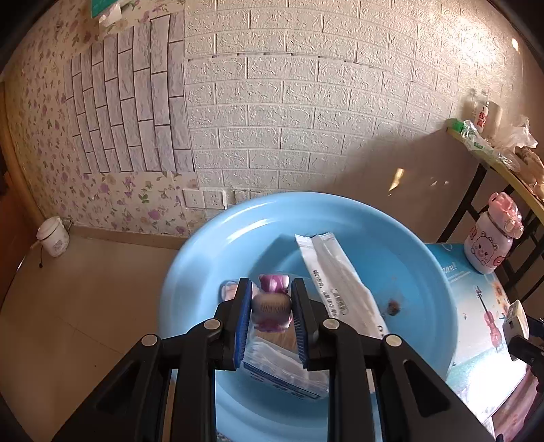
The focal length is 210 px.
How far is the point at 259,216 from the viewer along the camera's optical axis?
0.746ft

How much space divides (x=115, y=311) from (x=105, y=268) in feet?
0.974

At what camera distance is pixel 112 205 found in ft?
2.717

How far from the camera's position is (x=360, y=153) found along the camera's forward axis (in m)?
0.610

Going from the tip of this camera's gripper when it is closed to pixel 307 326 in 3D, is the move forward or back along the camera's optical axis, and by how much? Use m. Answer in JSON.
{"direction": "back", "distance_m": 0.055}

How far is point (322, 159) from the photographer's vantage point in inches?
25.29

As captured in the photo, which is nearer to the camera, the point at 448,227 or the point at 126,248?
the point at 448,227

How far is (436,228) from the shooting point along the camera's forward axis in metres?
0.791

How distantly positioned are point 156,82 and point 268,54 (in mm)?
360

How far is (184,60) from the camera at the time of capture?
0.425 meters

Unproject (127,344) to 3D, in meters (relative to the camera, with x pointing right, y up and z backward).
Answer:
(-0.631, -0.498, -0.654)

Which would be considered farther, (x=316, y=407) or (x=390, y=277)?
(x=390, y=277)

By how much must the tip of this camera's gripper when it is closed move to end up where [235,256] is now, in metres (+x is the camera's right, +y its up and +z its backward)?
(-0.038, 0.008, -0.088)

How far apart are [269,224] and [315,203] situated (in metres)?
0.060

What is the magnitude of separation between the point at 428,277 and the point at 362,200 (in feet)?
2.042

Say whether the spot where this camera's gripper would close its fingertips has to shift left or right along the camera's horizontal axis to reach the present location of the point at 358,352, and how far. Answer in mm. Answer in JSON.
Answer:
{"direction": "right", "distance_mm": 30}

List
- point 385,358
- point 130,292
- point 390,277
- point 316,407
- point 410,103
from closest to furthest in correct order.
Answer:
point 385,358, point 316,407, point 390,277, point 410,103, point 130,292

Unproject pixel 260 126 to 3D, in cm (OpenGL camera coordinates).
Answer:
(-3.4, 31.6, -58.2)

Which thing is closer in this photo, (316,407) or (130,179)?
(316,407)

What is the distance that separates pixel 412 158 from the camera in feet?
1.930

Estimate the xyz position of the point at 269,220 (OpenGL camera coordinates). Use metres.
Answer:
(-0.003, 0.012, -0.235)

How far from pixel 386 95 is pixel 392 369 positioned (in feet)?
2.245

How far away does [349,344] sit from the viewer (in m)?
0.062

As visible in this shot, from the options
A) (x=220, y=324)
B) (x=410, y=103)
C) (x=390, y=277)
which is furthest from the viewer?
(x=410, y=103)

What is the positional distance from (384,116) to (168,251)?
1.125m

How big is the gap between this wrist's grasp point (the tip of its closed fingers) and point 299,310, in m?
0.044

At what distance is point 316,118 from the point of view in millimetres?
548
